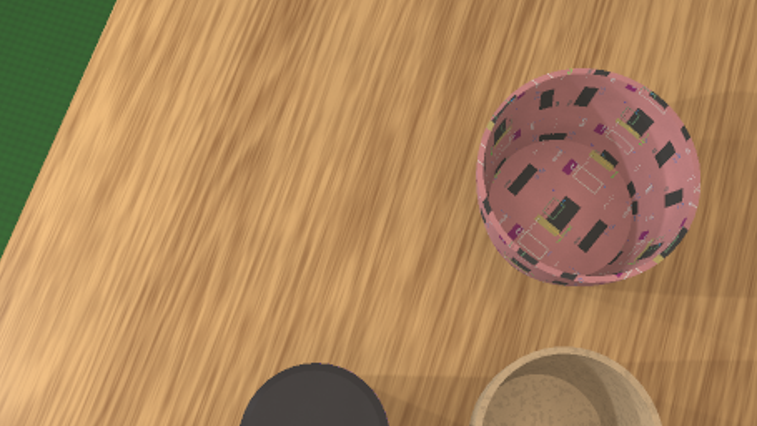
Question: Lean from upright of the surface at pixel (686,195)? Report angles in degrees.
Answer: 6

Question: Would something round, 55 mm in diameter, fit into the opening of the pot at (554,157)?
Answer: Yes.

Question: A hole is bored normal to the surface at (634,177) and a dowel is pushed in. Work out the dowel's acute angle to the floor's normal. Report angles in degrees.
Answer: 79

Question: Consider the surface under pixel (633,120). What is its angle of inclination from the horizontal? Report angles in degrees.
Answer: 82

